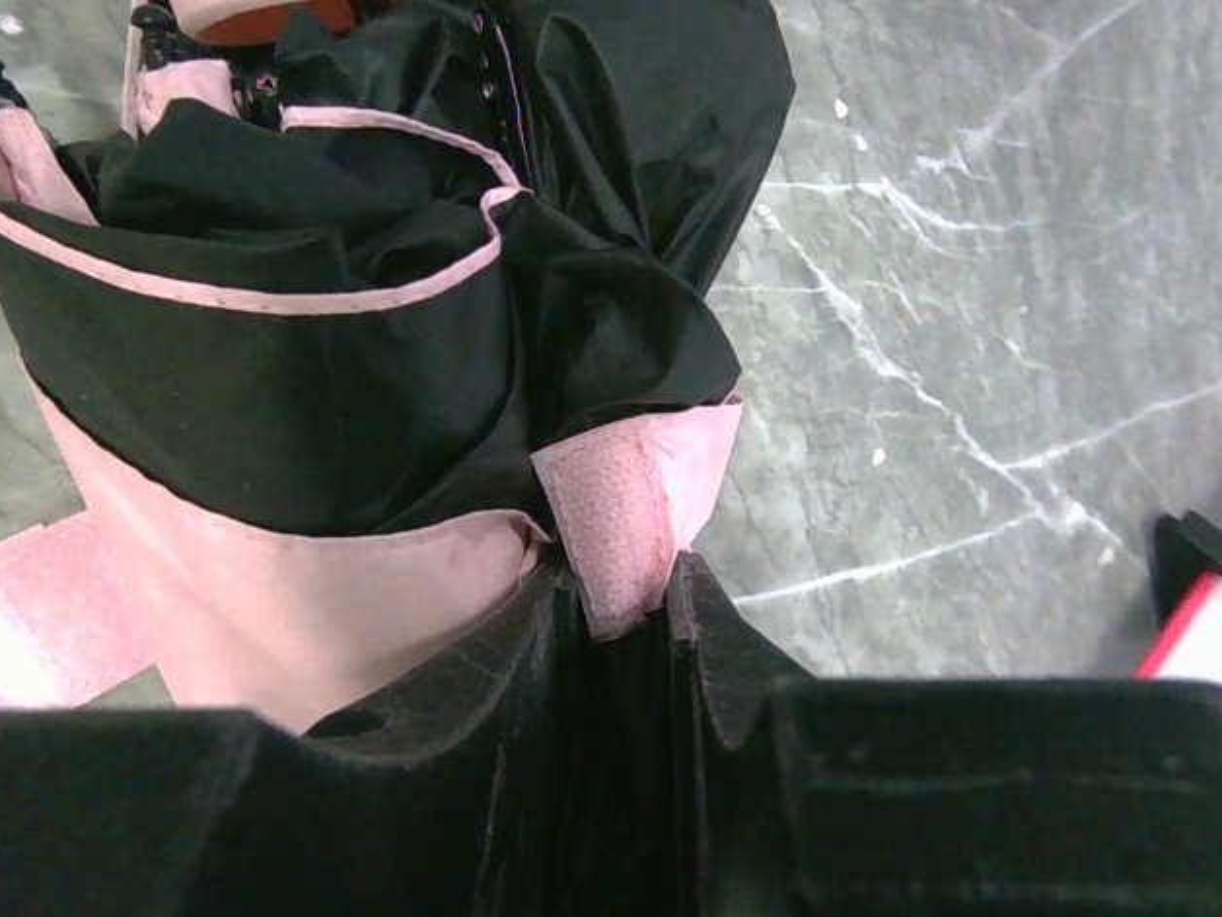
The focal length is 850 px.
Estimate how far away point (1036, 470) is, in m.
0.286
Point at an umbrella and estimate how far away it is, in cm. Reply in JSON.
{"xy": [351, 283], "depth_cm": 8.2}
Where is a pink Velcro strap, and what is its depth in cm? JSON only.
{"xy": [631, 476], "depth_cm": 12.4}
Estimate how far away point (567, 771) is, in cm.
11.7
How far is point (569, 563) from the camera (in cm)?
13.1
